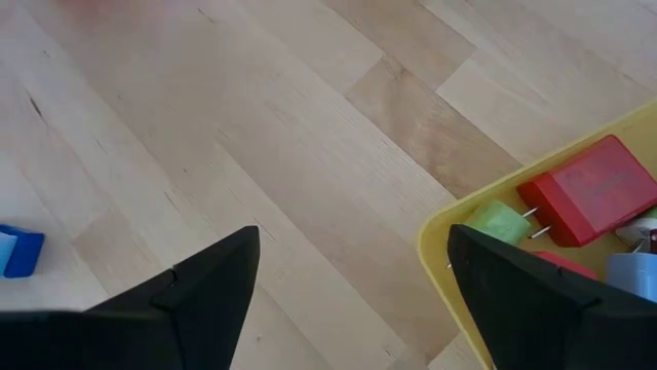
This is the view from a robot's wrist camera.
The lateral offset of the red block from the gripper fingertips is 137 millimetres to the right.
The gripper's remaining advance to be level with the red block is 80 millimetres.
